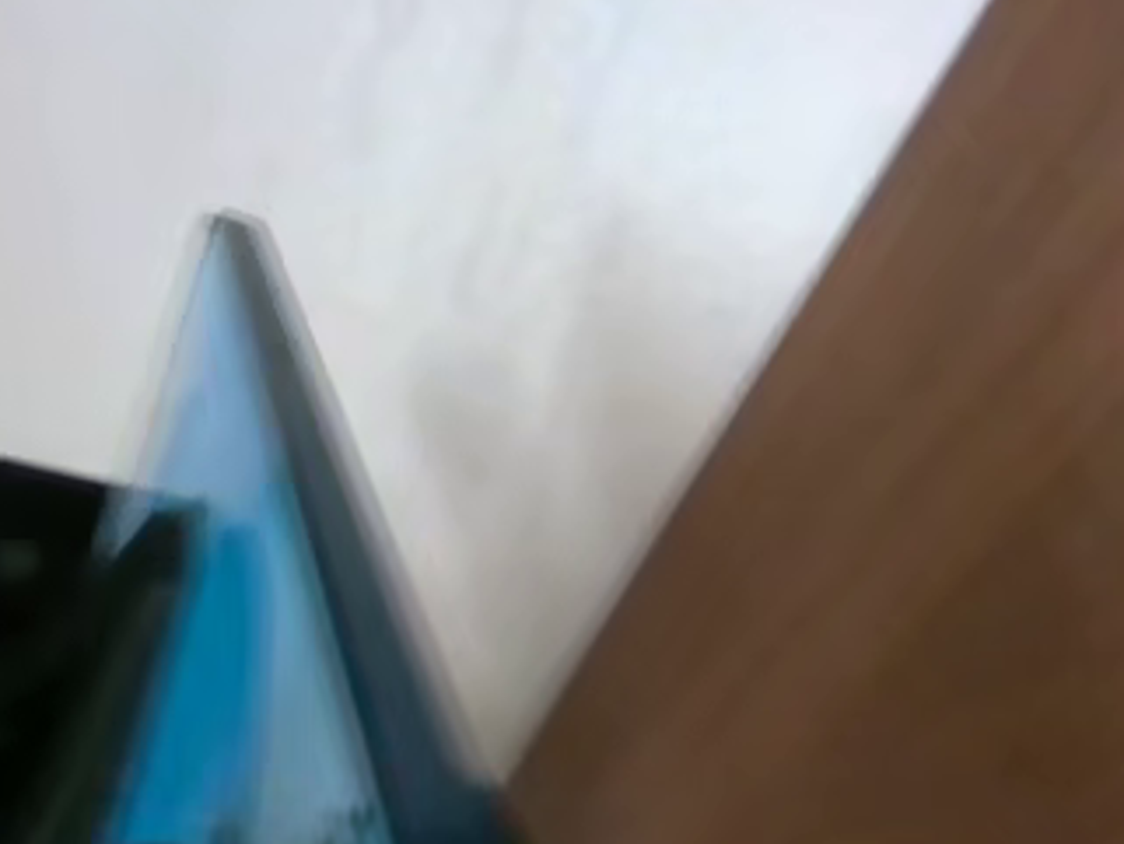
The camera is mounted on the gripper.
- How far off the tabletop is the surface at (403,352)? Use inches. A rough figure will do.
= 6
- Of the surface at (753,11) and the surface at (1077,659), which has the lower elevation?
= surface at (1077,659)
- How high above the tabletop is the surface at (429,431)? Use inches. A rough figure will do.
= 5
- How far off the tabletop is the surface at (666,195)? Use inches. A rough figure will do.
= 3
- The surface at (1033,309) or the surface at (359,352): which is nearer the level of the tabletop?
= surface at (1033,309)
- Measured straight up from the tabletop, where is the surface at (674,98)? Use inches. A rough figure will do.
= 4
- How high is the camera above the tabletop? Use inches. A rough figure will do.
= 11
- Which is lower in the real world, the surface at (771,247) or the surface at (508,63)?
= surface at (771,247)
